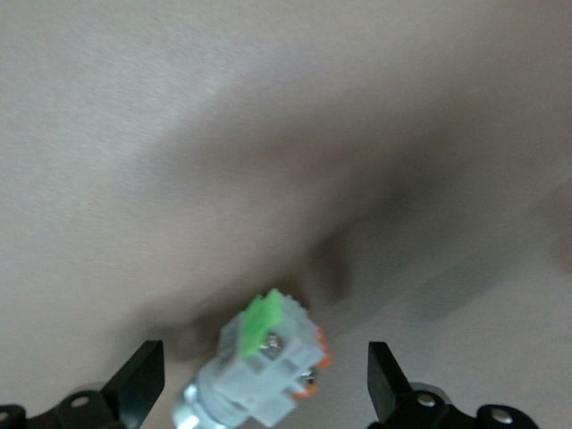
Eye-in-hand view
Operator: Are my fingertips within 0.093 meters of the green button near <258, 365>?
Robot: yep
